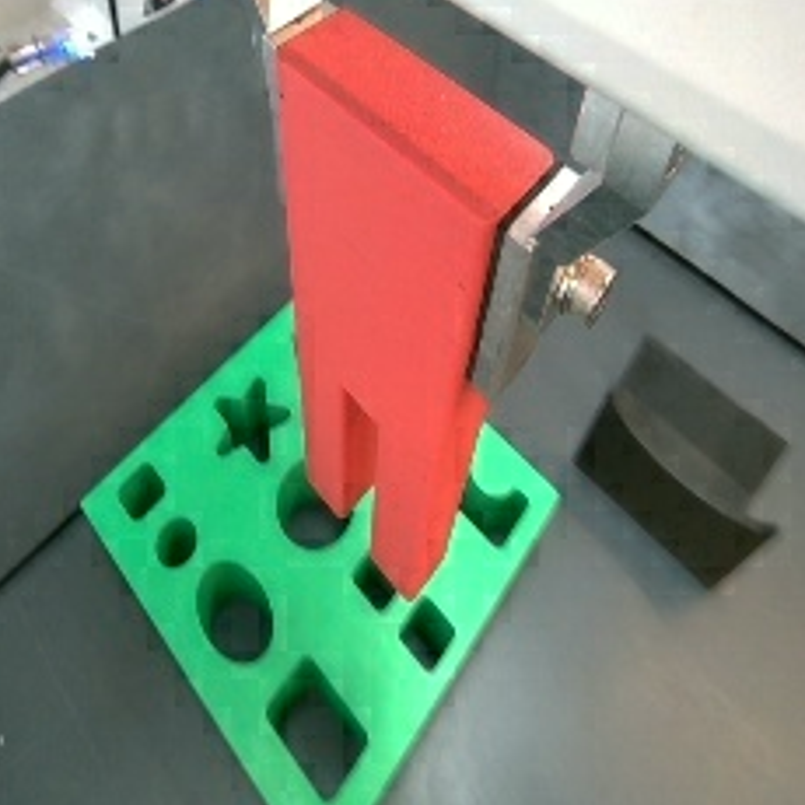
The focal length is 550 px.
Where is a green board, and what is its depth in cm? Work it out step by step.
Pixel: (323, 680)
Endpoints: (123, 463), (458, 668)
Size in pixels = √((458 − 123)² + (668 − 463)²) = 393 px
Actual size ≈ 24.2 cm
Distance = focal length × actual size / size in pixels = 550 × 24.2 / 393 = 33.9 cm
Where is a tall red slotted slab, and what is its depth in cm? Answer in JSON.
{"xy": [404, 183], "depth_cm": 12.1}
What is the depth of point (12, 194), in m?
0.344
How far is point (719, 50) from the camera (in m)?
0.061
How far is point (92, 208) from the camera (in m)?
0.387
